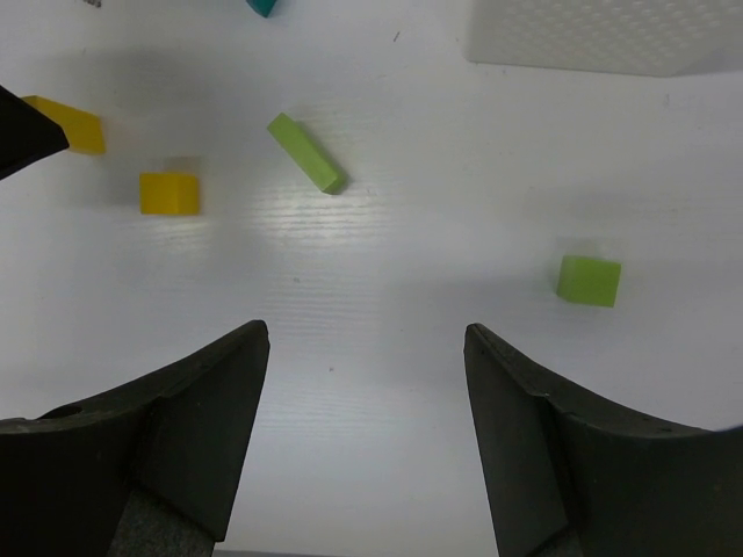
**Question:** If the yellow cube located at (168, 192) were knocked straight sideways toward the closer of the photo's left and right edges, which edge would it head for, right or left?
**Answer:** left

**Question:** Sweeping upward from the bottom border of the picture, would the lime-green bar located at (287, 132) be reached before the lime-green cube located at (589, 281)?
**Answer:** no

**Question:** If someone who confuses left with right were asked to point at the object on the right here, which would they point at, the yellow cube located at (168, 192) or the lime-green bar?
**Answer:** the yellow cube

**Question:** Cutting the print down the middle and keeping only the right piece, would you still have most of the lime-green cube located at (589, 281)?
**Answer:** yes

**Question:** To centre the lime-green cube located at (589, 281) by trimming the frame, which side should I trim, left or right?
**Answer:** left

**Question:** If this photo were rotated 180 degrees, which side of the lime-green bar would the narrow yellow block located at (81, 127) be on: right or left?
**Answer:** right

